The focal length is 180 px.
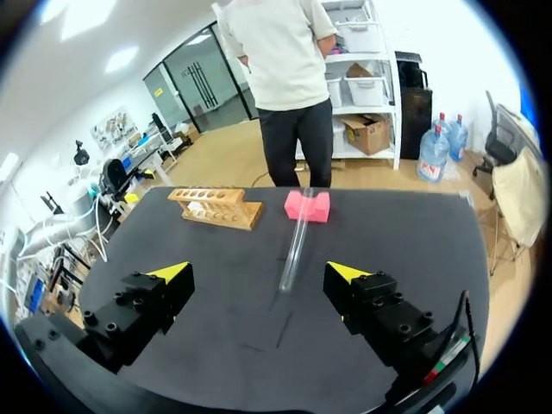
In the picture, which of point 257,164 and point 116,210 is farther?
point 116,210

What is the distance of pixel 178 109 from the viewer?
3878mm

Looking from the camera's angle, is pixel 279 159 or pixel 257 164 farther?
pixel 257 164

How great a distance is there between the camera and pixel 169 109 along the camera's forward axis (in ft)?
13.06

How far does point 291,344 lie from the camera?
0.20 metres

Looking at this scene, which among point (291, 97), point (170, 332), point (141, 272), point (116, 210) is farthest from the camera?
point (116, 210)

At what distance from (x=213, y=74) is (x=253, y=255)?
12.808 ft

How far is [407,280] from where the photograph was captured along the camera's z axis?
194mm

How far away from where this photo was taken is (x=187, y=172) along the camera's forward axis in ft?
8.71

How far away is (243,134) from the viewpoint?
298.3cm

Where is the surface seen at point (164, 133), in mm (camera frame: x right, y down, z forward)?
(-2149, -1454, 3297)

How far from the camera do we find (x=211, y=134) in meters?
3.65

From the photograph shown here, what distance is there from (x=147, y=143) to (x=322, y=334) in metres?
3.75

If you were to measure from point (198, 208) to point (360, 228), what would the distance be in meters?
0.40

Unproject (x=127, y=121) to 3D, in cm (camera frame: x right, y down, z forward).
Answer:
(-371.4, -216.2, 353.7)

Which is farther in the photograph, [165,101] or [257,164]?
[165,101]

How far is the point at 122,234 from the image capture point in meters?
0.57

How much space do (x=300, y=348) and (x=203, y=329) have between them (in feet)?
0.55

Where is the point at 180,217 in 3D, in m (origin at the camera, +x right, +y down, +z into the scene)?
(-0.250, 0.050, 0.504)

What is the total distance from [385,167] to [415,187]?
346mm

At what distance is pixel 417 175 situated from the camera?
1148mm

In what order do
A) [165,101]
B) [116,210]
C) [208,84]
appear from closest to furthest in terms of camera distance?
[116,210], [208,84], [165,101]

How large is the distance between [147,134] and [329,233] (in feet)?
16.05
